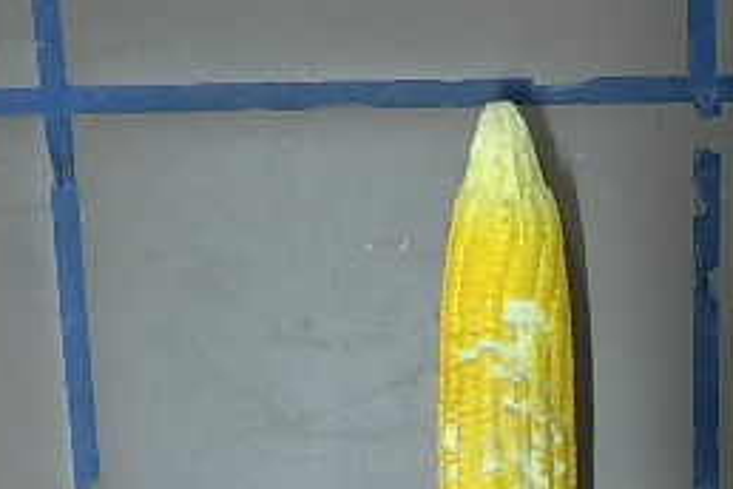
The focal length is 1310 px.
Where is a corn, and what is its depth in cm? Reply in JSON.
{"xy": [507, 311], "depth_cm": 45.4}
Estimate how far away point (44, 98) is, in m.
0.484
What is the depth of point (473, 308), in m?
0.456
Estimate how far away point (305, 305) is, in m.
0.499
